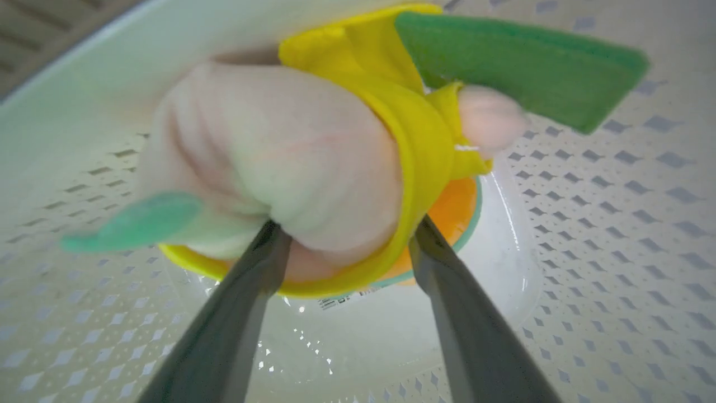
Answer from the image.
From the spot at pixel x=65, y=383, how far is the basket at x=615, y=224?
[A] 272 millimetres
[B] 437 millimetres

[A]

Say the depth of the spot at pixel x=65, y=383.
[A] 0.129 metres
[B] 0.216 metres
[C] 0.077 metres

[A]

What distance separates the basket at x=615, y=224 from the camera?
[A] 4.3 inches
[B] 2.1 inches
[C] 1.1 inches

[A]

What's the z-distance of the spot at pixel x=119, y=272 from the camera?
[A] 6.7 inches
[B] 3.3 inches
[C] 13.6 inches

[A]

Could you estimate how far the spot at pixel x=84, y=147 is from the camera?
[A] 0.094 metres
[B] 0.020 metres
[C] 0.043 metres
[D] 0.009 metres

[A]

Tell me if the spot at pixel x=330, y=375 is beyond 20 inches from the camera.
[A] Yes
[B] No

[B]

